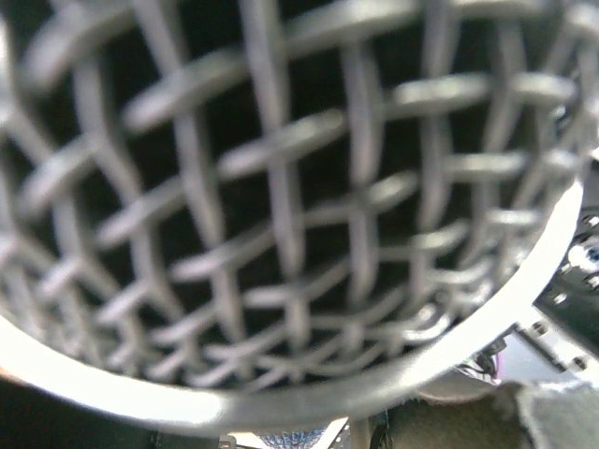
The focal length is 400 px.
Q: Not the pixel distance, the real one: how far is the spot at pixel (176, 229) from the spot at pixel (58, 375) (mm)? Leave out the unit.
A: 31
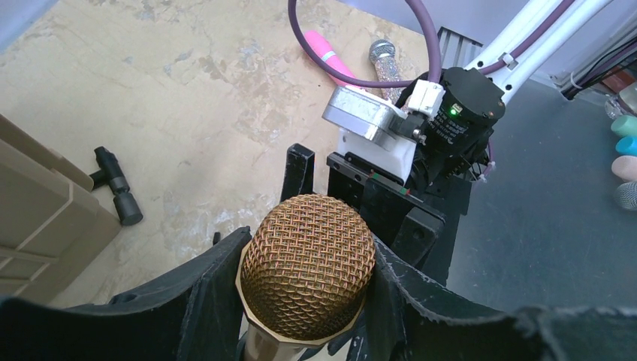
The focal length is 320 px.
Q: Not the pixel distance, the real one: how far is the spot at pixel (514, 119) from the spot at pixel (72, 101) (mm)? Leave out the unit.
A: 805
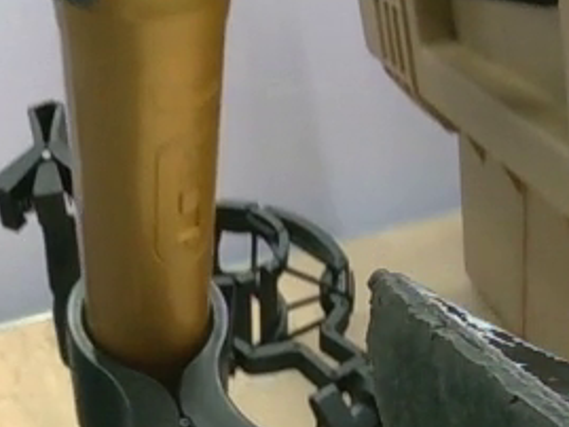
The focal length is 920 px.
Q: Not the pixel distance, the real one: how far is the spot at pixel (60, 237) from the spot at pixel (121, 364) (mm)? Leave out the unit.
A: 211
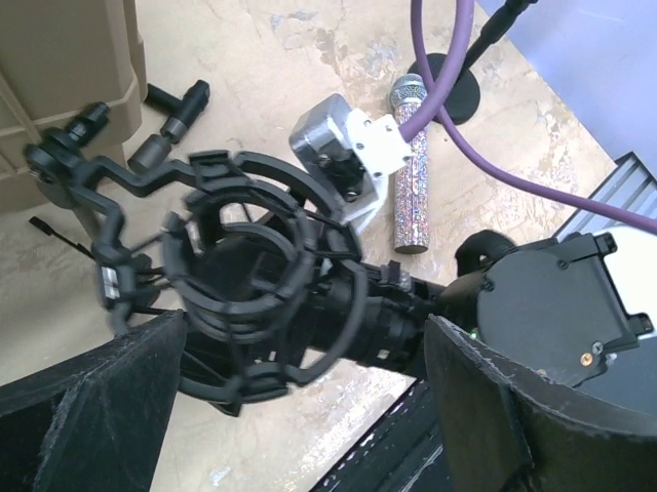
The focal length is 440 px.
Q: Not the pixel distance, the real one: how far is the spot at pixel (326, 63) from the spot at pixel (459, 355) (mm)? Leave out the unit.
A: 542
